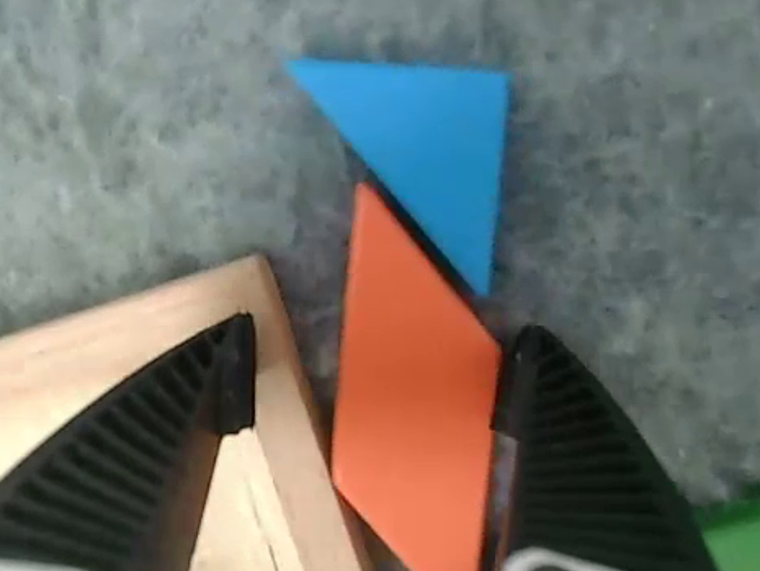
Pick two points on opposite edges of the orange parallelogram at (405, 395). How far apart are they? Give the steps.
Real size ~ 2.5 cm
Opposite edges: (338, 390), (493, 403)
Size in the image = sqrt((493 - 338)**2 + (403 - 390)**2) = 156 px
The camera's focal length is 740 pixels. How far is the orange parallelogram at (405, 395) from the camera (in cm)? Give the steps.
Depth = focal length * real size / size in the image = 740 * 2.5 / 156 = 11.9 cm
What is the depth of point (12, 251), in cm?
13.4
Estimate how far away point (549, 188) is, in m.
0.115
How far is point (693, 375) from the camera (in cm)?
11.4
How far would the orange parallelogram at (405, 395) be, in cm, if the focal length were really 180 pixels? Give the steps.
Depth = focal length * real size / size in the image = 180 * 2.5 / 156 = 2.9 cm
